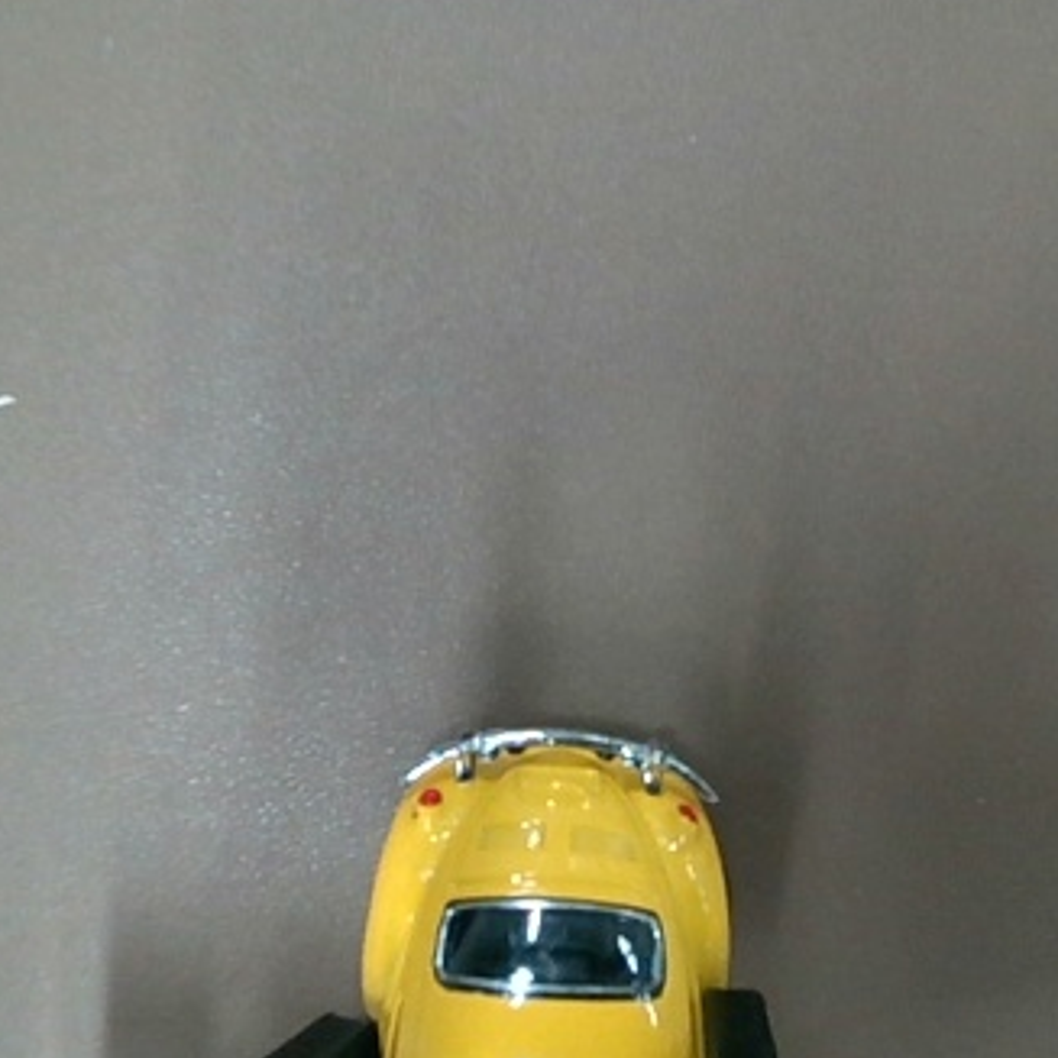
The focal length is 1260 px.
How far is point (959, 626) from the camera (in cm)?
17.9
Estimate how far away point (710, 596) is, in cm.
17.8
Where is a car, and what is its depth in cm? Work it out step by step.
Pixel: (545, 933)
Edges: (381, 1034), (701, 1050)
Size in the image = √((701 - 381)² + (1050 - 1034)²) = 320 px
Real size ≈ 3.7 cm
Depth = focal length × real size / size in the image = 1260 × 3.7 / 320 = 14.6 cm
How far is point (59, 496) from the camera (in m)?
0.173
